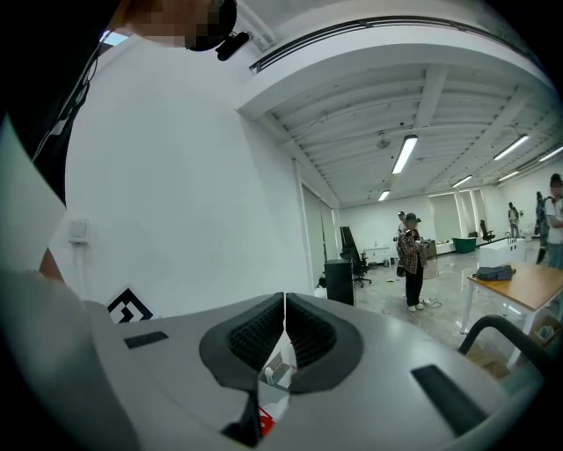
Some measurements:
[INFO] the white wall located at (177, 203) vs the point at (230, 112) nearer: The white wall located at (177, 203).
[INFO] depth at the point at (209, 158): 712mm.
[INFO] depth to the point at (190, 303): 505mm.
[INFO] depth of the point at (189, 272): 540mm.
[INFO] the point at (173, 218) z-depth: 512mm.
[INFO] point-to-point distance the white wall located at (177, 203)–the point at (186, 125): 501mm.
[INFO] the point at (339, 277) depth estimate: 1804mm.
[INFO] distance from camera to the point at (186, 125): 561mm.
